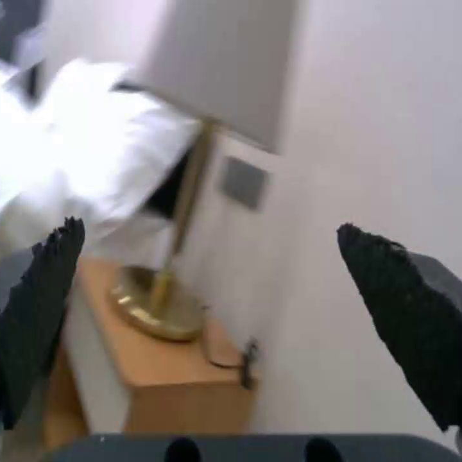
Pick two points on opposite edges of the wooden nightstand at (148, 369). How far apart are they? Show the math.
Physical size ≈ 46.0 cm
Endpoints: (65, 351), (253, 393)
Size in the image = √((253 − 65)² + (393 − 351)²) = 193 px
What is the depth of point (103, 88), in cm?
150.5
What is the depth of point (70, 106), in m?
1.524
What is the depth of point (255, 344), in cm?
76.2
